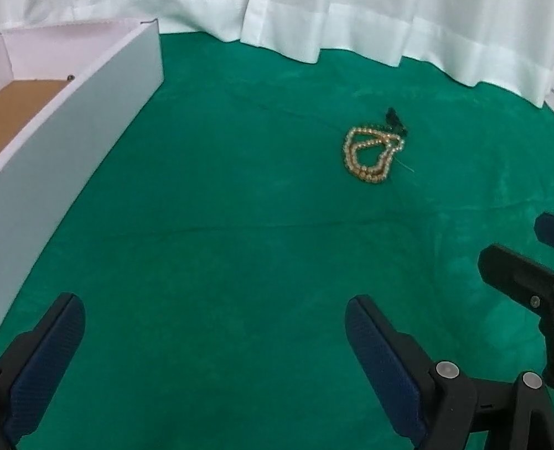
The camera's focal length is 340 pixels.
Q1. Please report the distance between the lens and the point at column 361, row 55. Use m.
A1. It's about 0.577 meters away.

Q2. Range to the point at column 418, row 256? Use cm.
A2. 30.7 centimeters or so.

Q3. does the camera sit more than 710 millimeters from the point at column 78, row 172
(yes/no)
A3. No.

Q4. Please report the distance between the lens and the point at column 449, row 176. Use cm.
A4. Close to 38.6 centimeters.

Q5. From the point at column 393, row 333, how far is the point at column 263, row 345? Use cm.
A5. I get 16.3 centimeters.

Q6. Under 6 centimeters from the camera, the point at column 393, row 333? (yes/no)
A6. No.

